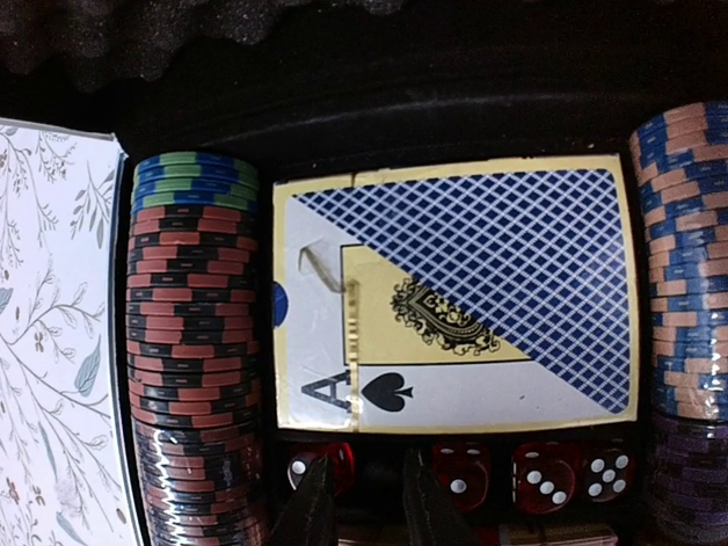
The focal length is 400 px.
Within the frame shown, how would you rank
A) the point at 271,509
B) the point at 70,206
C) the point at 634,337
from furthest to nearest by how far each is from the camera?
the point at 70,206
the point at 271,509
the point at 634,337

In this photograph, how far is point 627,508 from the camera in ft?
0.25

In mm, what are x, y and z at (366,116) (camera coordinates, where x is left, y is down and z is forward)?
(-1, -35, 83)

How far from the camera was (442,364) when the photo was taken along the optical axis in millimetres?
87

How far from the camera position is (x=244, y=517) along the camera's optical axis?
0.09 meters

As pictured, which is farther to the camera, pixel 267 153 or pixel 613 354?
pixel 267 153

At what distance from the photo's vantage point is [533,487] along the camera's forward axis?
0.08 meters

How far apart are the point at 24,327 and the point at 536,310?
24.9 cm

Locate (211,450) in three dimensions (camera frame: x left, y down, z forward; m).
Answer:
(0.038, 0.044, 0.087)

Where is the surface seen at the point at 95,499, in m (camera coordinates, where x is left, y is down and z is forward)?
(0.135, 0.114, 0.144)

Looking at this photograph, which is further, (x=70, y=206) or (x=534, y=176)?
(x=70, y=206)

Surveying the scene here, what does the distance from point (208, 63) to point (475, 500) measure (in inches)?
5.28

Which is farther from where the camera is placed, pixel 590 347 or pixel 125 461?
pixel 125 461

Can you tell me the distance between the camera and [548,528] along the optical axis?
0.266 feet

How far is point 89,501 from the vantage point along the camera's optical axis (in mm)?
146

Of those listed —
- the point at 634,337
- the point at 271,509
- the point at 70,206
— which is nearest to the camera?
the point at 634,337

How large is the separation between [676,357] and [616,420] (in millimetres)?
20

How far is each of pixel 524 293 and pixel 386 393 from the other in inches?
1.53

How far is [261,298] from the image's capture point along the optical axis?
10.2 cm

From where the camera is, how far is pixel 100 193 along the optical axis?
156 millimetres

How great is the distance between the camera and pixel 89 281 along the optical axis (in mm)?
153

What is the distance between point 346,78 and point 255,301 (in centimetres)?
6.1

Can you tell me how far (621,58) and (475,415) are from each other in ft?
0.29
